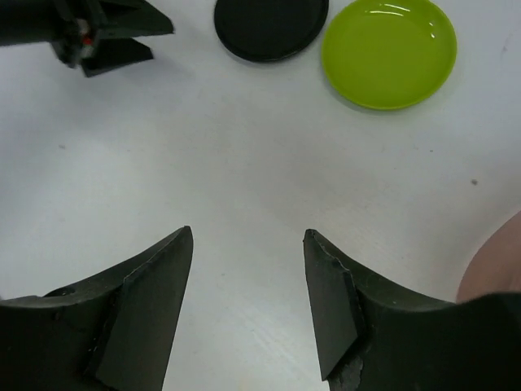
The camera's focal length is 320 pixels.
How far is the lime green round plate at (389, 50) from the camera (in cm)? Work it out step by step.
True size ~ 14.9 cm
Edge pixels: (322, 54), (456, 54)
Size in the image = 456 - 322 = 134 px
Depth = focal length * true size / size in the image = 320 * 14.9 / 134 = 35.6 cm
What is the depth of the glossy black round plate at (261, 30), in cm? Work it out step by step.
True size ~ 13.6 cm
Edge pixels: (216, 30), (319, 30)
Size in the image = 319 - 216 = 103 px
Depth = focal length * true size / size in the image = 320 * 13.6 / 103 = 42.3 cm
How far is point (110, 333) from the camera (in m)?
0.066
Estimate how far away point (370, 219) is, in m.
0.359
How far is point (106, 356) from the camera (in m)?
0.065
